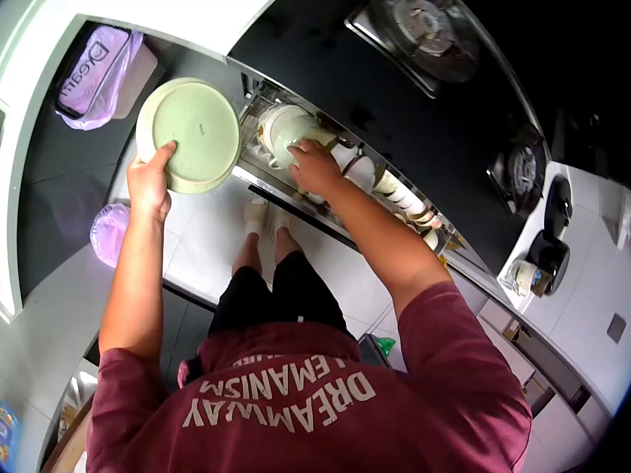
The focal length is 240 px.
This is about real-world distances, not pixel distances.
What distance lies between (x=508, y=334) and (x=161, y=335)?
93.91 inches

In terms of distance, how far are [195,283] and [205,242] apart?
0.256 meters

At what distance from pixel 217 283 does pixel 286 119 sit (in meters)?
0.955

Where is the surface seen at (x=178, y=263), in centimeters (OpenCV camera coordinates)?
(-71.6, 14.6, 112.2)

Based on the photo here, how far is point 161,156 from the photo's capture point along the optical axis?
0.878 ft

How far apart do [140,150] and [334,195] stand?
31.6cm

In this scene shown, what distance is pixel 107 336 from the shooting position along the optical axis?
0.208 metres

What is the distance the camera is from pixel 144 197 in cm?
25.5

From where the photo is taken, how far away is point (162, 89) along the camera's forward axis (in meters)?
0.253

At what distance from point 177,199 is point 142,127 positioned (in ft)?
2.859

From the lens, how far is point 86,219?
28.89 inches

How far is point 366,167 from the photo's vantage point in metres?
0.648

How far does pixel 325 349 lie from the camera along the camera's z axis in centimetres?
39.6

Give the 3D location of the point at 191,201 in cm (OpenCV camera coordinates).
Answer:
(-58.4, -16.7, 103.8)

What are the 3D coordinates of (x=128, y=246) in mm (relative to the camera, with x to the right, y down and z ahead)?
(-237, 14, 243)

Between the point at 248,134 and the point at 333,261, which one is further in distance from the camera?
the point at 333,261

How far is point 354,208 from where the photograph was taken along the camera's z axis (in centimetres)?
37.8

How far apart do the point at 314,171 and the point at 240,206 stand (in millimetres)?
740

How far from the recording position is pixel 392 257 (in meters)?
0.324
